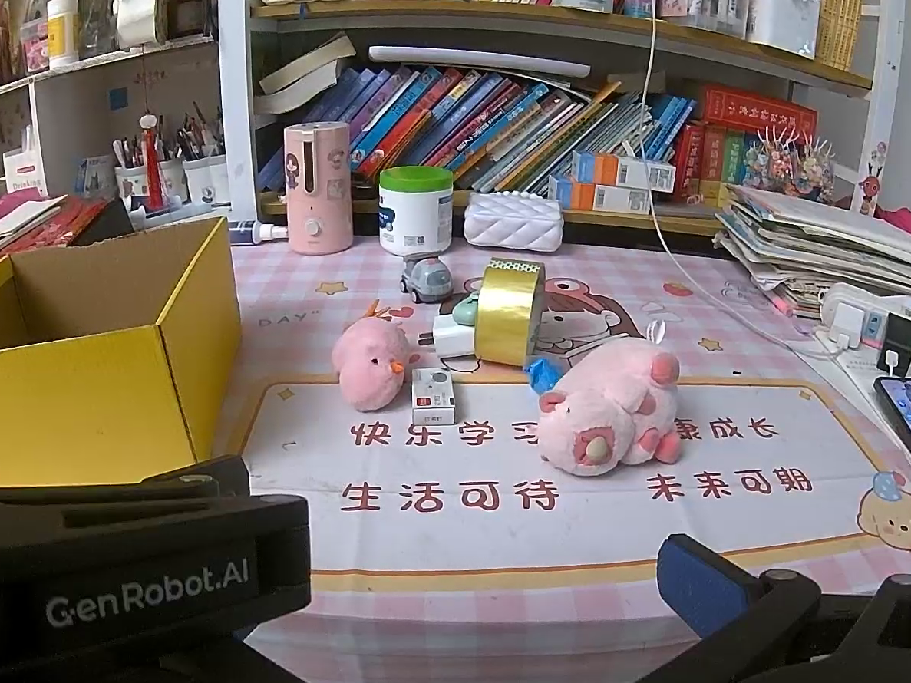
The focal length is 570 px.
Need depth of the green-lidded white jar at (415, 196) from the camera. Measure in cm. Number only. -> 65.2
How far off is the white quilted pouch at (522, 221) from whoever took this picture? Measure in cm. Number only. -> 69.4
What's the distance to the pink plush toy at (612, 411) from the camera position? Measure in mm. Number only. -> 350
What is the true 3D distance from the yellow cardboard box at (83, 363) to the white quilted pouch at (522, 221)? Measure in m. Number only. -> 0.546
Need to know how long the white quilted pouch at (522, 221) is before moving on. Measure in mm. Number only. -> 124
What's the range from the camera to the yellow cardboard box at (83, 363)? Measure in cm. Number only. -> 28.3
